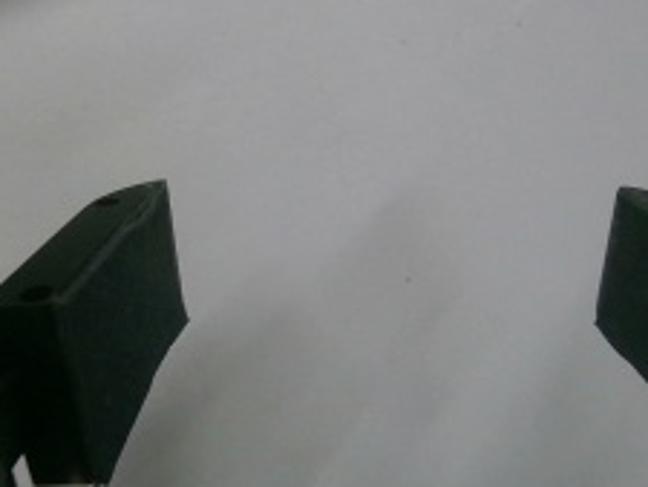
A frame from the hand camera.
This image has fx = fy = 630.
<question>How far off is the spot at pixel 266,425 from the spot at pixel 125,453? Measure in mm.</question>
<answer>My estimate is 26 mm.</answer>
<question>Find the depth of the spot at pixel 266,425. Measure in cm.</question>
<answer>It's roughly 12.2 cm from the lens.</answer>
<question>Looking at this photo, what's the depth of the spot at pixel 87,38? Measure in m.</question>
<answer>Roughly 0.159 m from the viewpoint.</answer>
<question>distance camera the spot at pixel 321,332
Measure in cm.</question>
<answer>13.3 cm.</answer>
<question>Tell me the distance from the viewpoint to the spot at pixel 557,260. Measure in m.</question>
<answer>Approximately 0.157 m.</answer>
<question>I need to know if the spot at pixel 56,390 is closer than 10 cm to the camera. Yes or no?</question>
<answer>Yes.</answer>
